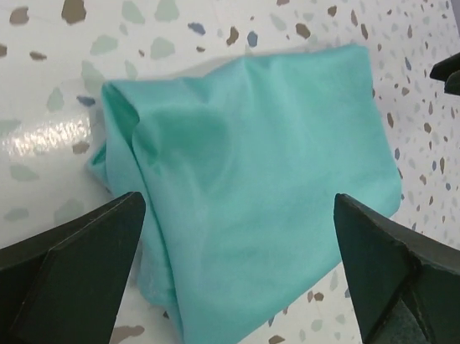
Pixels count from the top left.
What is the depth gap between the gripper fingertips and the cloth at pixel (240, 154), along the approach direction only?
The cloth at pixel (240, 154): 3.4 inches.

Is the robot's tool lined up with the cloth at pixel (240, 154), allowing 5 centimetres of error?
no

